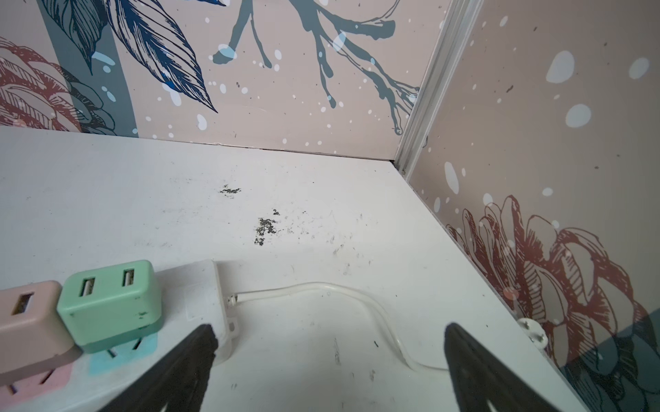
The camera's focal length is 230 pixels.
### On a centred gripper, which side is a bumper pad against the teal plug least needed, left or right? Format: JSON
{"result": "right"}

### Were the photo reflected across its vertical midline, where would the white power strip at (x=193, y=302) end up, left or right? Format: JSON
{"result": "right"}

